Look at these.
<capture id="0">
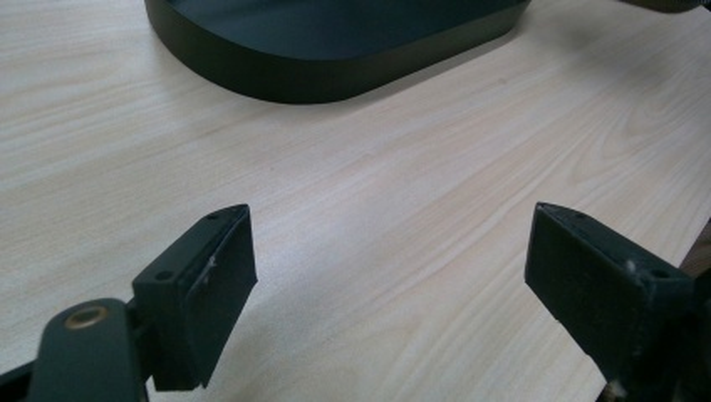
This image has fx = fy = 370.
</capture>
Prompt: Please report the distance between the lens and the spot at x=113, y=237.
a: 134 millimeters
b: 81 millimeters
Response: a

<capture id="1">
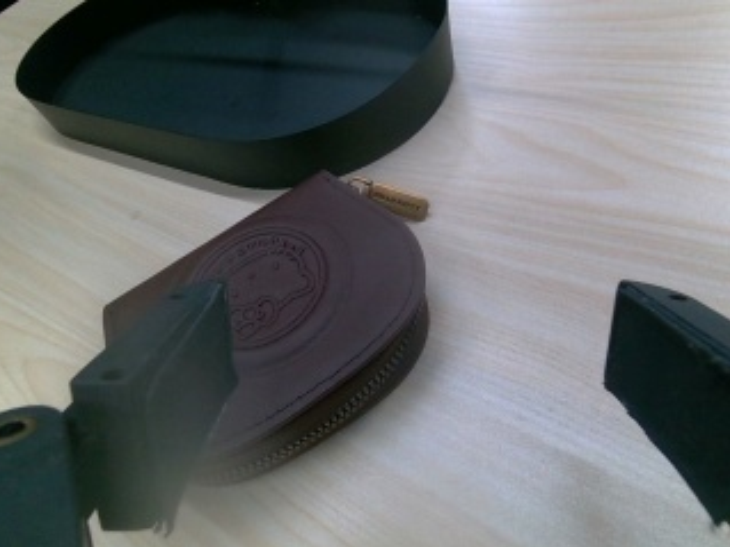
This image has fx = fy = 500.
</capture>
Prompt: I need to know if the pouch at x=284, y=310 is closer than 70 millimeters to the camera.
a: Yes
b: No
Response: b

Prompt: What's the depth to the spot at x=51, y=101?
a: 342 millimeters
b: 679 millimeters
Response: a

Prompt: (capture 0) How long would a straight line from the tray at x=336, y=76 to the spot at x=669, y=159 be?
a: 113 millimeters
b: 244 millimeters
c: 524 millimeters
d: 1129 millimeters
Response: b

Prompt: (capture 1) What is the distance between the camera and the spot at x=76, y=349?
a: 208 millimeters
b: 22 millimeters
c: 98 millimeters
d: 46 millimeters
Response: a

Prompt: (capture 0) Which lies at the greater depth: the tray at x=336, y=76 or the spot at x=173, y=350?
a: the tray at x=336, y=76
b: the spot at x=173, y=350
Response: a

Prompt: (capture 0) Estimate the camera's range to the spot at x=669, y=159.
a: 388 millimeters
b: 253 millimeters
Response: b

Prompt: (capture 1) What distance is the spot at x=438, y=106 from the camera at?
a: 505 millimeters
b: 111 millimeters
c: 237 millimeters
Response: c

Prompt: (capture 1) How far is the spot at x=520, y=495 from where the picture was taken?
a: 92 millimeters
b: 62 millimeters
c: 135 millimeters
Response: c

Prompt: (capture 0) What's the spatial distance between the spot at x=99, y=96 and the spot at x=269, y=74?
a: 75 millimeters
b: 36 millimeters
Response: a

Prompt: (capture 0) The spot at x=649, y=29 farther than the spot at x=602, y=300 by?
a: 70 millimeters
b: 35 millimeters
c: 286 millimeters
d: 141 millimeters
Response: c

